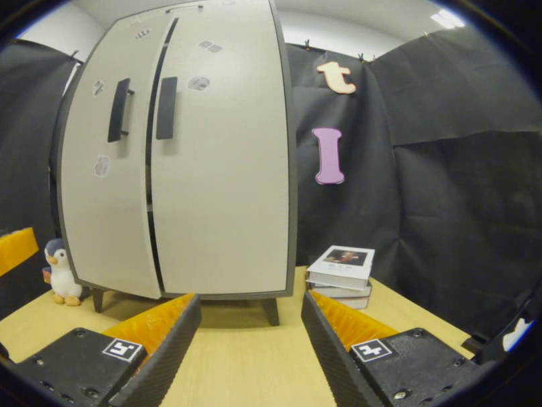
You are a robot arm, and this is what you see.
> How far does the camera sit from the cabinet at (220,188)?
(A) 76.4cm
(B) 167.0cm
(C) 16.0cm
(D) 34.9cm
D
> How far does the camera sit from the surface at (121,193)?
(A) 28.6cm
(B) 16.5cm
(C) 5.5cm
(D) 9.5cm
A
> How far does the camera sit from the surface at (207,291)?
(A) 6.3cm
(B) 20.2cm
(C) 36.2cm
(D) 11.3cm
C
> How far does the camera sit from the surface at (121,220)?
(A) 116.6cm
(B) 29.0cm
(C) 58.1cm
B
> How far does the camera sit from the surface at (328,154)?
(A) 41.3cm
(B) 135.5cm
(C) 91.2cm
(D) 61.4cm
C
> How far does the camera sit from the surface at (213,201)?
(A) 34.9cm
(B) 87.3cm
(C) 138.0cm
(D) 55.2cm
A
